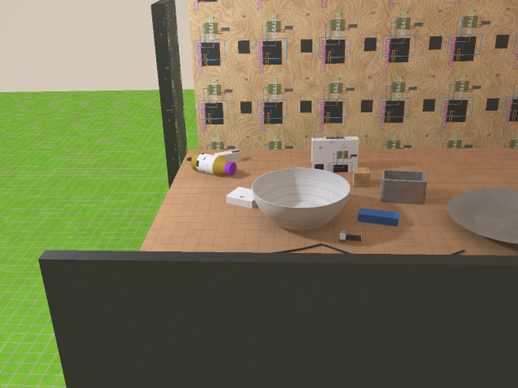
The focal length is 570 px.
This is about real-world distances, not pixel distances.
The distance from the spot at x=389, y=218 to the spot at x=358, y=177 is 0.176 metres.
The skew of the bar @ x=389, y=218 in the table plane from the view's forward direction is 71°.
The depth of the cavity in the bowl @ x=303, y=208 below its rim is 0.060 metres.
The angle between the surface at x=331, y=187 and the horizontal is 64°.
